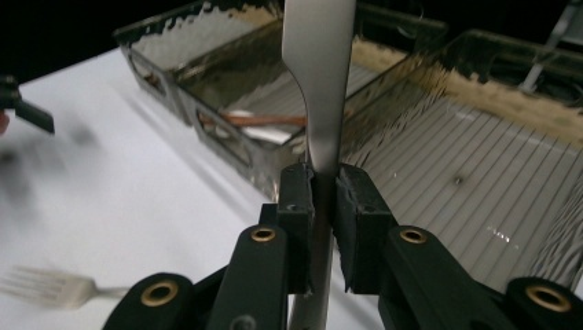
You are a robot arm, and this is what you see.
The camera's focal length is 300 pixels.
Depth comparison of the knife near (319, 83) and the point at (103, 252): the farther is the point at (103, 252).
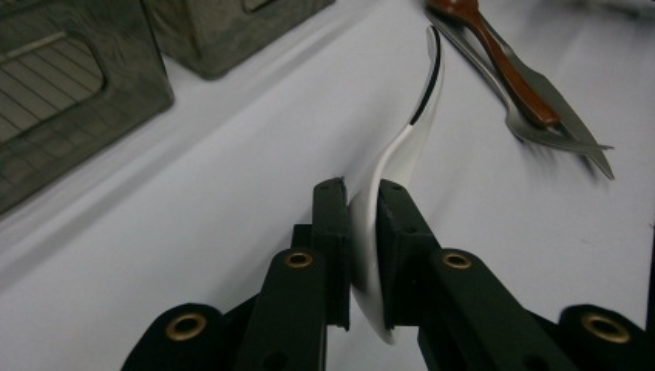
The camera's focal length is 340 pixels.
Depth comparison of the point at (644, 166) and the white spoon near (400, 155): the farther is the point at (644, 166).
